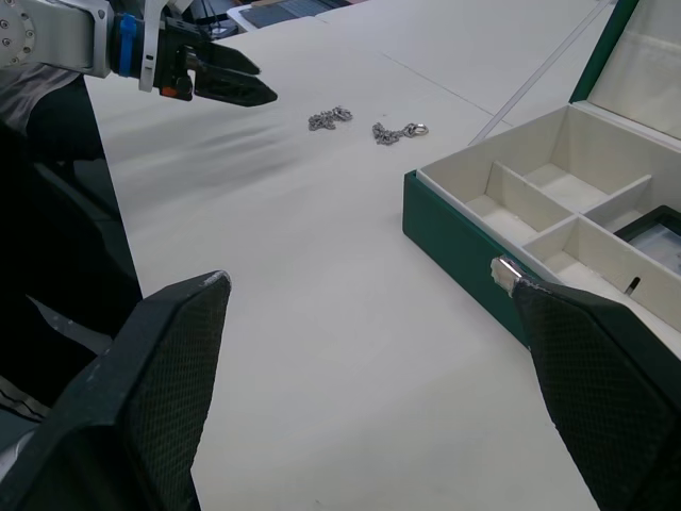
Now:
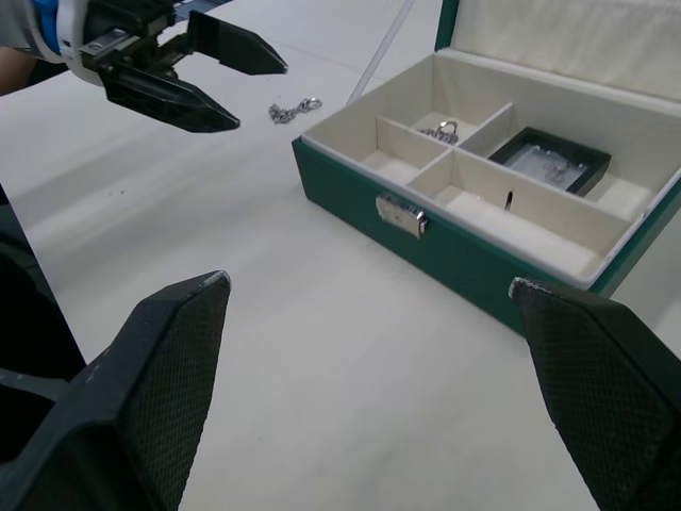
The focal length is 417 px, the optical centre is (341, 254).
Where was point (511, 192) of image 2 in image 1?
[638, 277]
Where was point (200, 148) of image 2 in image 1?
[299, 154]
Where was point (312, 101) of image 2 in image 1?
[418, 127]
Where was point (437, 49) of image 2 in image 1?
[573, 101]
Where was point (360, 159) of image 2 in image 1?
[466, 201]
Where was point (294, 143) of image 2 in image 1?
[407, 175]
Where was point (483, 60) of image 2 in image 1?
[625, 122]
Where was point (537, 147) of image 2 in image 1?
[671, 230]
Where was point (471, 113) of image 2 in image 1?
[597, 176]
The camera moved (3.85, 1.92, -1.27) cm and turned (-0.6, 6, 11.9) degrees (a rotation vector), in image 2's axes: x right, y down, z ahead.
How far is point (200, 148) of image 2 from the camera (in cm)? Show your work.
Same point in image 1: (299, 154)
Lens distortion: small
Corrected for the turn = (299, 154) rotated by (0.6, -6, -11.9) degrees = (234, 163)
Shift in x = 234 − 200 = 34 px
Pixels from centre = 234 − 341 = -107 px
Depth = (focal length × move right − pixels from centre × move ahead) ÷ shift = (417 × 3.85 − (-107) × (-1.27)) ÷ 34 = (1605.45 − 135.89) ÷ 34 = 1469.56 ÷ 34 = 43.2 cm
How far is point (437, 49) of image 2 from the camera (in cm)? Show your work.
Same point in image 1: (573, 101)
Lens distortion: small
Corrected for the turn = (573, 101) rotated by (0.6, -6, -11.9) degrees = (485, 65)
Shift in x = 485 − 437 = 48 px
Pixels from centre = 485 − 341 = 144 px
Depth = (focal length × move right − pixels from centre × move ahead) ÷ shift = (417 × 3.85 − 144 × (-1.27)) ÷ 48 = (1605.45 − (-182.88)) ÷ 48 = 1788.33 ÷ 48 = 37.3 cm
